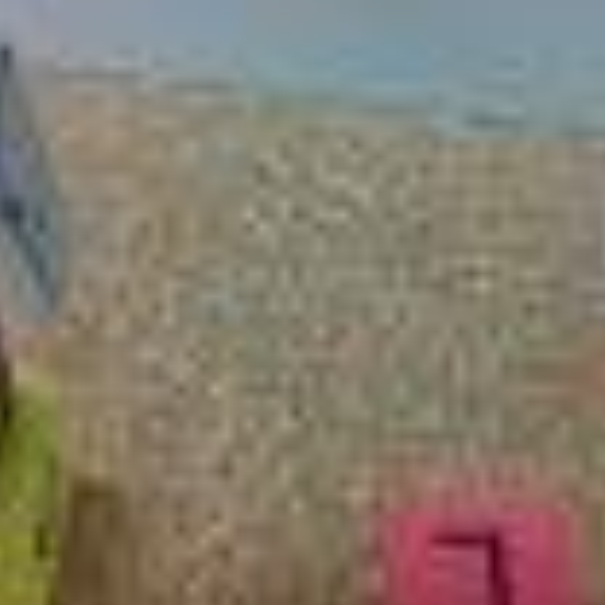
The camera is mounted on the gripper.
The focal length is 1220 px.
[request] Could you figure out which of the spot at x=191, y=459 and the spot at x=168, y=133 is farther away?
[reply] spot at x=168, y=133
[request] Is the spot at x=389, y=238 further back in the scene than the cork mat at x=366, y=436? (Y/N)
[reply] Y
[request] what's the real distance the cork mat at x=366, y=436 to the spot at x=191, y=459
(in centimetres)
[reply] 3.9
[request] So how far is the spot at x=389, y=238 from the spot at x=98, y=575 (centimetres)?
[reply] 11.7
